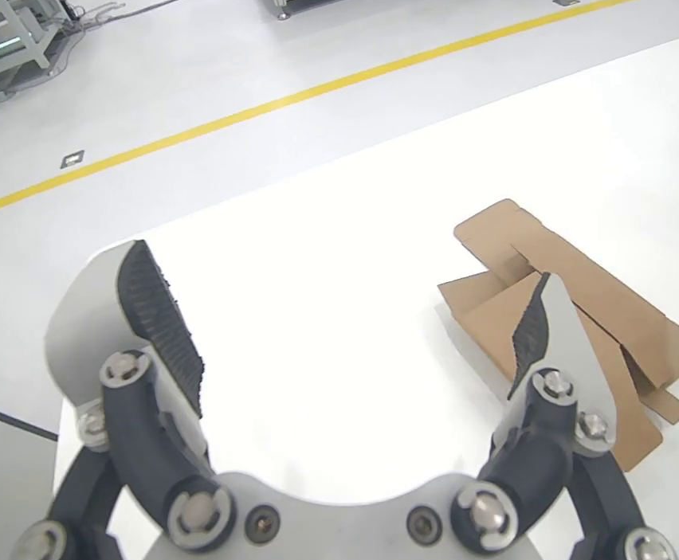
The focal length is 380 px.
[request] Which is further off, the surface at (x=399, y=49) or the carton @ (x=592, y=303)?
[reply] surface at (x=399, y=49)
[request] What's the distance from my viewpoint to the surface at (x=425, y=27) in metres?
[reply] 2.06
[request] camera to the surface at (x=339, y=229) distance pls
(in metres)
[reply] 0.42
